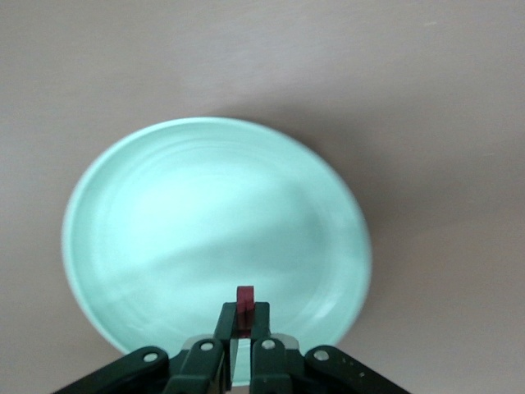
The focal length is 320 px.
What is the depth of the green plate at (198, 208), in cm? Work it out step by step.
Real size ≈ 19.2 cm
Edge pixels: (62, 240), (365, 231)
Apparent size = √((365 − 62)² + (240 − 231)²) = 303 px
Depth = focal length × real size ÷ apparent size = 320 × 19.2 ÷ 303 = 20.3 cm
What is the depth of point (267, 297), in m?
0.235
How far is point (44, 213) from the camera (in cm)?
22.5
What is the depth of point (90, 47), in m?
0.191
